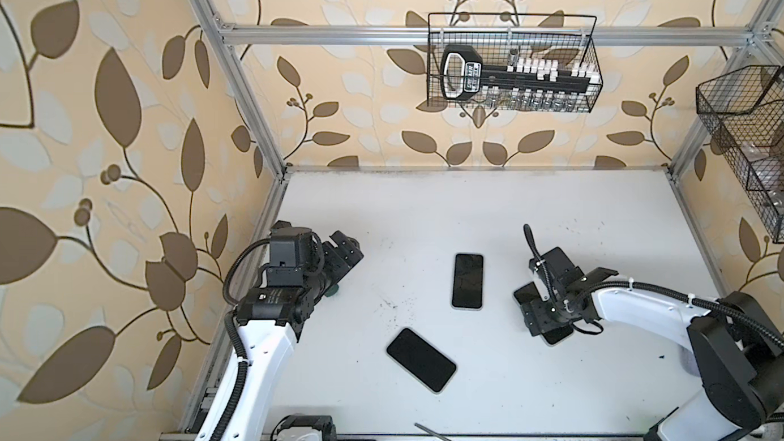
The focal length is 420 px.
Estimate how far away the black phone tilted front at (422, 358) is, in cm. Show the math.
Edge pixels: (395, 337), (448, 380)
Physical size ≈ 14.2 cm
Apparent size = √((448 − 395)² + (380 − 337)²) = 68 px
Depth = focal length × physical size ÷ apparent size = 420 × 14.2 ÷ 68 = 87.7 cm
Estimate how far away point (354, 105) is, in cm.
109.5
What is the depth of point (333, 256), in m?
0.714
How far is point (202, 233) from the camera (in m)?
0.920
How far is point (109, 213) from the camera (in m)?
0.667
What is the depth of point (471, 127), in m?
1.150
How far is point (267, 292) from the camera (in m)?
0.552
